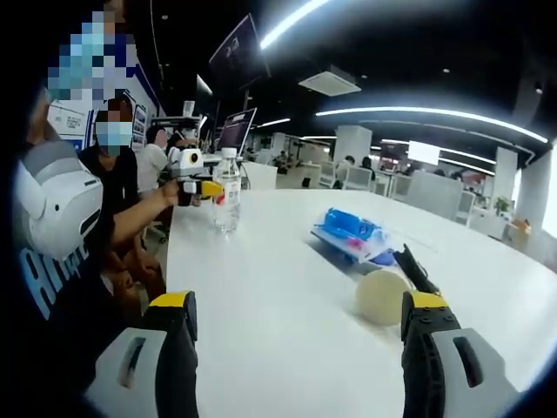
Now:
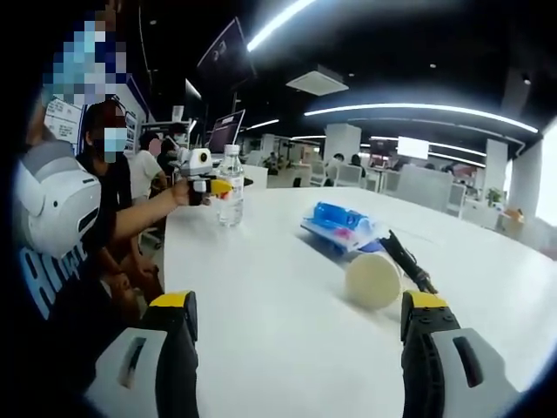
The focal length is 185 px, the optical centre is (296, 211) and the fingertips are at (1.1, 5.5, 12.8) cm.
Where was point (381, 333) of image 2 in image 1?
[388, 349]
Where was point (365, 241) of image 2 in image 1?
[376, 252]
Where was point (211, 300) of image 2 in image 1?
[211, 302]
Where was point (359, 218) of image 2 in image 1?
[373, 228]
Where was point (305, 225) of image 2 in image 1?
[315, 232]
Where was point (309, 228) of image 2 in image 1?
[319, 236]
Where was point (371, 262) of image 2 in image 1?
[384, 279]
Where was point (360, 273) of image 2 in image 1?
[372, 288]
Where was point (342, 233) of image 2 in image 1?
[354, 244]
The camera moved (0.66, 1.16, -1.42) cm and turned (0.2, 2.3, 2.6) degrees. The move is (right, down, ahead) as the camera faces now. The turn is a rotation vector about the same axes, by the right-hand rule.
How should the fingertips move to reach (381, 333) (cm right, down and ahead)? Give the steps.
In image 1: (388, 349)
Lens distortion: too large to triangulate
Depth by eye ≈ 15.8 cm
Right of the camera ≈ 9.6 cm
Down from the camera ≈ 13.8 cm
Offset = (right, down, depth) - fingertips = (9.6, 13.8, 15.8) - (1.1, 5.5, 12.8) = (8.5, 8.3, 3.0) cm
Is that point where the fingertips would close? no
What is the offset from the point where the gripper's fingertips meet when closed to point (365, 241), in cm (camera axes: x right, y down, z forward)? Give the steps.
In image 1: (376, 252)
Lens distortion: small
Without the rotation = (376, 252) rotated by (-0.2, -2.3, -2.6) degrees = (369, 249)
Parallax in y = 249 - 241 = 8 px, too small to triangulate
Depth by eye ≈ 31.3 cm
Right of the camera ≈ 12.4 cm
Down from the camera ≈ 5.4 cm
Offset = (right, down, depth) - fingertips = (12.4, 5.4, 31.3) - (1.1, 5.5, 12.8) = (11.3, -0.1, 18.5) cm
Is that point where the fingertips would close? no
